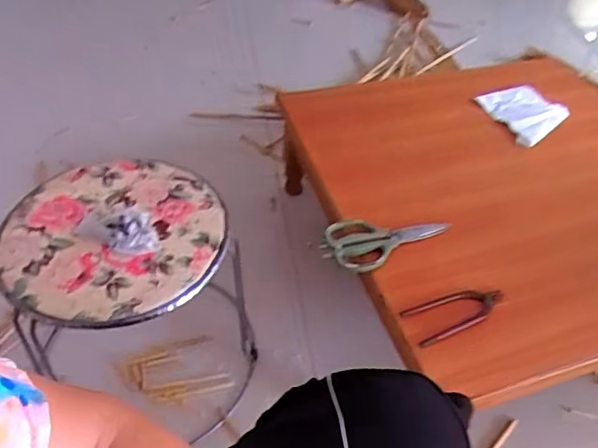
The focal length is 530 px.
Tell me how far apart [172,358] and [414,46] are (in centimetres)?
127.9

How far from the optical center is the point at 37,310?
603 millimetres

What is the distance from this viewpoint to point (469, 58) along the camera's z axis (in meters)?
1.890

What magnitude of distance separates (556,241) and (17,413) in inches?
31.12

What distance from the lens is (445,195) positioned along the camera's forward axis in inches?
35.24

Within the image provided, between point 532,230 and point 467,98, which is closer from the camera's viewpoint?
point 532,230

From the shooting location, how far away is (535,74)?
1.127 meters

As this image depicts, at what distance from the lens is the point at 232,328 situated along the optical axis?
3.072 ft

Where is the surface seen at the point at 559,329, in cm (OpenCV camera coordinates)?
(35.6, 14.5, 71.6)

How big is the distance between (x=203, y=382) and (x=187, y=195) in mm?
330

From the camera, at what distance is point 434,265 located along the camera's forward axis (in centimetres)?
76.0

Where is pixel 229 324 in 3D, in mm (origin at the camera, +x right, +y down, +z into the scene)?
(-124, 178, 946)

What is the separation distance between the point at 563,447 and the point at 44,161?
3.918ft

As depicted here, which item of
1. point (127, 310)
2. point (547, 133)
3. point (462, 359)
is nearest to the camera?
point (127, 310)

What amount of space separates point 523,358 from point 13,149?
1200mm

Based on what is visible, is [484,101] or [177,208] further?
[484,101]

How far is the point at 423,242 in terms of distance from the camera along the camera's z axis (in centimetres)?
79.9

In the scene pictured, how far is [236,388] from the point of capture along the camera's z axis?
34.61 inches

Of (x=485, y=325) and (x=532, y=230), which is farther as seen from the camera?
(x=532, y=230)

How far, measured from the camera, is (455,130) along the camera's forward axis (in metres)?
1.048

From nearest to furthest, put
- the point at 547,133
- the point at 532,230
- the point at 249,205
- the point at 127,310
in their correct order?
the point at 127,310
the point at 532,230
the point at 547,133
the point at 249,205

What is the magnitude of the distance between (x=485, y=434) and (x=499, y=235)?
0.311m

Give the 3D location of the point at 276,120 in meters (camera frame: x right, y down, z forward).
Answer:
(-0.059, -0.277, 1.428)
